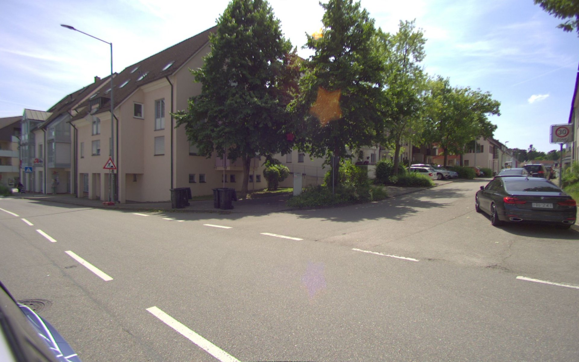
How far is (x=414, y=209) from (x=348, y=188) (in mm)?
4960

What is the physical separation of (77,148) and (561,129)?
35.8 metres

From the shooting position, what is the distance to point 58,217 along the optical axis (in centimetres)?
1363

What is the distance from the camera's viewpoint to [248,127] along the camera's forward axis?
20019mm

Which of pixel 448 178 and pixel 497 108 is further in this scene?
pixel 497 108

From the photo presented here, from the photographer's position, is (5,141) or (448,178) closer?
(448,178)

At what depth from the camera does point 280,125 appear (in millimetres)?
18439

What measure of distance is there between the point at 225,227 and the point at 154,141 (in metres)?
15.7

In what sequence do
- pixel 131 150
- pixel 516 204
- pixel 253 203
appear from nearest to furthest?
pixel 516 204 → pixel 253 203 → pixel 131 150

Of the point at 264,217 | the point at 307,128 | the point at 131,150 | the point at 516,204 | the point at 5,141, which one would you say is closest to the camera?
the point at 516,204

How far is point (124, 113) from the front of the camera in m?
22.8

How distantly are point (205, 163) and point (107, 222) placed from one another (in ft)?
38.2

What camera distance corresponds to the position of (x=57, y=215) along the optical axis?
1472 cm

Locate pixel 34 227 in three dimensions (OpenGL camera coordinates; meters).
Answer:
(-8.79, -1.63, -10.56)

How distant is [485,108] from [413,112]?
36.0 m

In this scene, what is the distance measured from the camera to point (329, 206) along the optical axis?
51.8 ft

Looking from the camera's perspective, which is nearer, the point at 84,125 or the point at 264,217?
the point at 264,217

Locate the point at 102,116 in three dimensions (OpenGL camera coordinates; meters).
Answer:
(-14.41, 4.84, -23.75)

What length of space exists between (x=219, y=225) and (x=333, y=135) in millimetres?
10331

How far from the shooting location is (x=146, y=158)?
77.3 ft

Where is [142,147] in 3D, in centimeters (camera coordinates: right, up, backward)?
(-1129, 250, -2387)

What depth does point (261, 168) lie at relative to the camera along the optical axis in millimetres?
27886

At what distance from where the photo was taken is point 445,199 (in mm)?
16954
